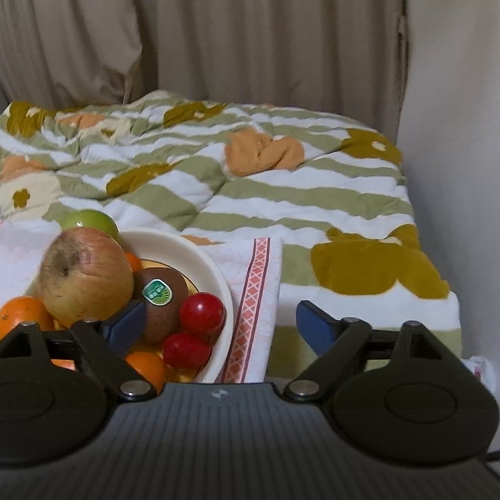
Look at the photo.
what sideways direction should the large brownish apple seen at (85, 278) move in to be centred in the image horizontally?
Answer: right
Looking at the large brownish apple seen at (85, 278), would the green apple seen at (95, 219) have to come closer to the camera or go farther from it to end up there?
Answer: closer
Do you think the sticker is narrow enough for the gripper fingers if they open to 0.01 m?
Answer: nope
